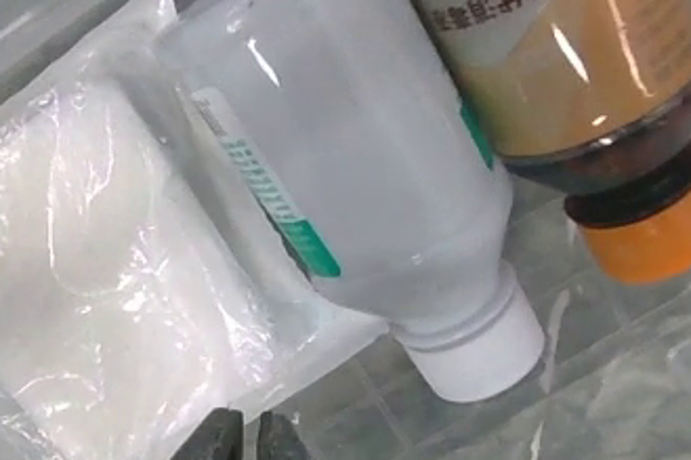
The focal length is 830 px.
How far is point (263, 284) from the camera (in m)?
0.19
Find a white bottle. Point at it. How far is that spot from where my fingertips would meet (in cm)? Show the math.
Where the fingertips would meet: pixel (290, 433), depth ≈ 14.9 cm
White bottle: pixel (307, 59), depth ≈ 14.1 cm
Ahead = object depth - fingertip depth = 14.1 - 14.9 = -0.8 cm
Right of the fingertips ≈ 0.3 cm
Down from the fingertips ≈ -6.5 cm
Straight-line distance = √(ahead² + right² + down²) = √((-0.8)² + 0.3² + (-6.5)²) = 6.6 cm
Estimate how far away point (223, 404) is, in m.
0.20
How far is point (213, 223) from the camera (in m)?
0.19
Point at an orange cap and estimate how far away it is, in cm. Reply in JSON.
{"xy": [647, 251], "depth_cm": 16.8}
